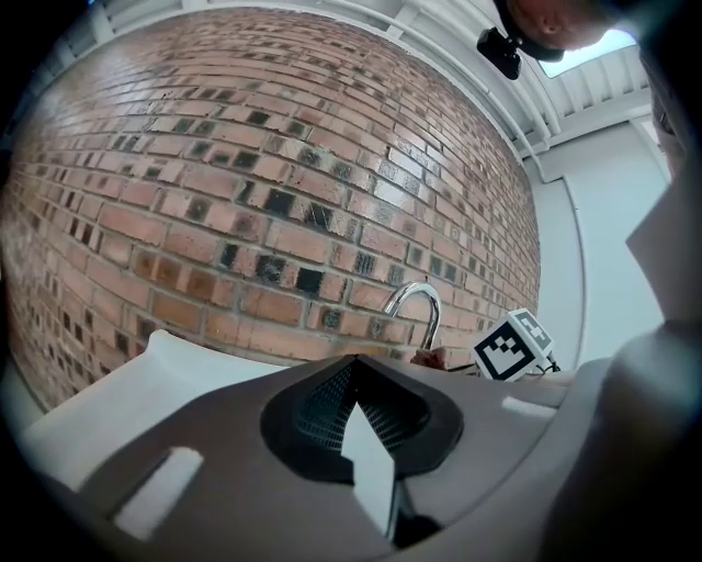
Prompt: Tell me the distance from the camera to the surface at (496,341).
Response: 14.1 cm.

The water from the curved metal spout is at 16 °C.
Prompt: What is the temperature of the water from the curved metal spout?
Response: 16 °C

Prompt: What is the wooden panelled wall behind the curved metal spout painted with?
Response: The wall is brick, not wooden panelling.

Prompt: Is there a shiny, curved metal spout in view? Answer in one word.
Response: Yes

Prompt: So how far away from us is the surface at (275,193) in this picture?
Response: 27.1 cm.

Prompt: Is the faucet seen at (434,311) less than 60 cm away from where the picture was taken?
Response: Yes.

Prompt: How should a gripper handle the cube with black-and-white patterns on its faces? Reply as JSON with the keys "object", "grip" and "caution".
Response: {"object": "patterned cube", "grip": "hold gently by opposite sides", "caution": "avoid scratching or covering the printed patterns"}

